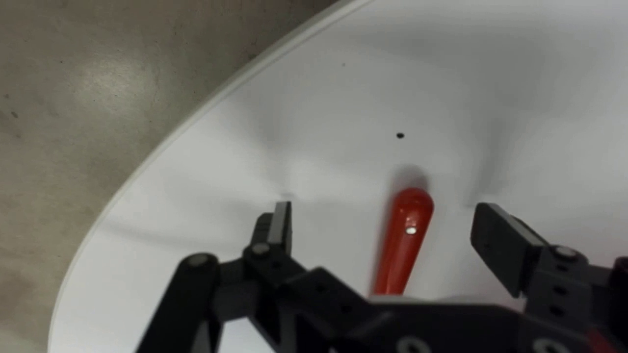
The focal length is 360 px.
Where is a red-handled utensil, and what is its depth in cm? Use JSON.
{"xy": [404, 252], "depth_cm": 16.2}
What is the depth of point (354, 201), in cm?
16.6
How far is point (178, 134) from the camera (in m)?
0.151
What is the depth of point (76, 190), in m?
1.152
